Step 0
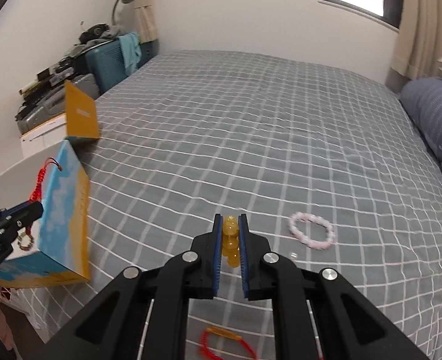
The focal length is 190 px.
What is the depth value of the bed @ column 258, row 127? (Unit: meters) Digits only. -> 0.483
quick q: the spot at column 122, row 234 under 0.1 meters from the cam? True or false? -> false
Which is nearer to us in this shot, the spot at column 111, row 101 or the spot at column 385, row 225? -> spot at column 385, row 225
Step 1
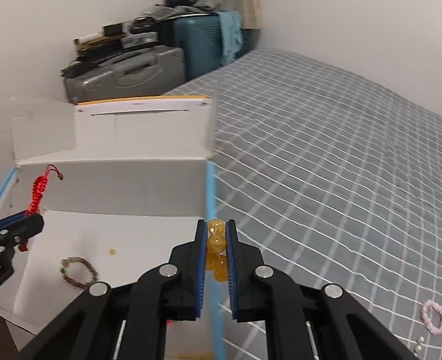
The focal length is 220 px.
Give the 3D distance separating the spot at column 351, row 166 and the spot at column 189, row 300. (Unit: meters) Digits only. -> 0.538
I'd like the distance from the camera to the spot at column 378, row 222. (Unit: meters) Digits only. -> 0.357
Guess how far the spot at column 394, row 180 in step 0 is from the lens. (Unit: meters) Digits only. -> 0.335
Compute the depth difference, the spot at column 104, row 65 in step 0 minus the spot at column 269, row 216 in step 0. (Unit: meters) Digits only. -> 0.419
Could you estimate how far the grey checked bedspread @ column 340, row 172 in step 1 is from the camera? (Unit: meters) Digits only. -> 0.466
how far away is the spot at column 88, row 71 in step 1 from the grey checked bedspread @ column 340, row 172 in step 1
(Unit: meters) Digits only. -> 0.812
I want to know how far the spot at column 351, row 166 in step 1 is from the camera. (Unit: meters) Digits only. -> 0.484
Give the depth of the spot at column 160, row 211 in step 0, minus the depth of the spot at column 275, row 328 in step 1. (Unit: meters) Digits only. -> 0.255
